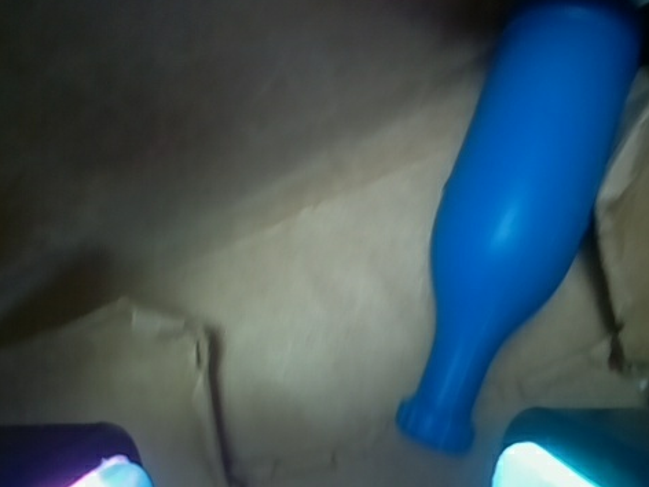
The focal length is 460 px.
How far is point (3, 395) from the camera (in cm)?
12.6
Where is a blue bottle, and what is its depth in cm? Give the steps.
Location: (534, 194)
Edge pixels: (445, 190), (581, 241)
Span in the image = sqrt((581 - 445)^2 + (241 - 190)^2) = 145 px
Physical span: about 3.2 cm
Distance = focal length * physical span / span in the image = 460 * 3.2 / 145 = 10.2 cm
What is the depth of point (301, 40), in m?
0.11
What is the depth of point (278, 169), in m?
0.12
